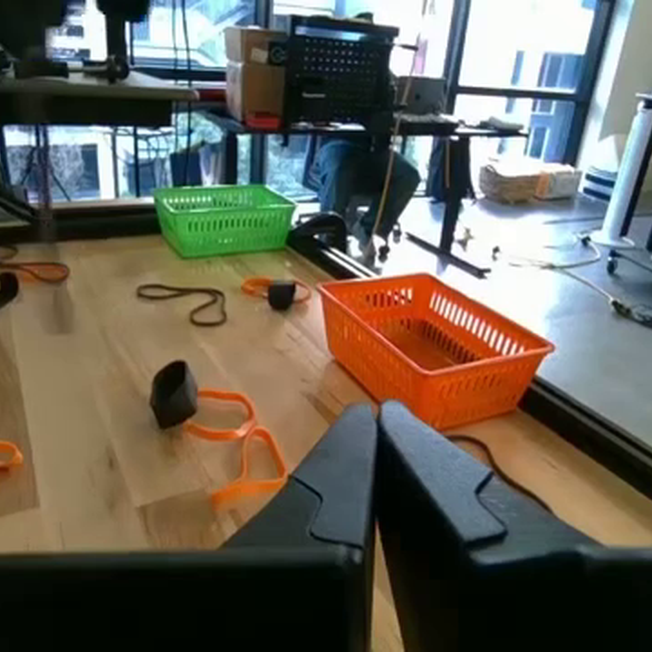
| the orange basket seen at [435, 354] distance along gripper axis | 0.351 meters |
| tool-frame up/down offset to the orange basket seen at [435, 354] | Down 0.136 meters |
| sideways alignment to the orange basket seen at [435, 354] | Right 0.079 meters |
